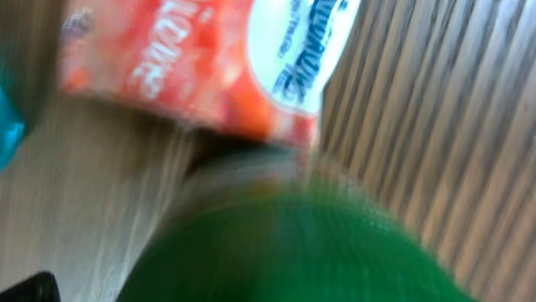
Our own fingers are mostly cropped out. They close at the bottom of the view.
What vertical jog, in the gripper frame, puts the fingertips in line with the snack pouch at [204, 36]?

0.061m up.

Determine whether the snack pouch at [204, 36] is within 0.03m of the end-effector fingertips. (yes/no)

No.

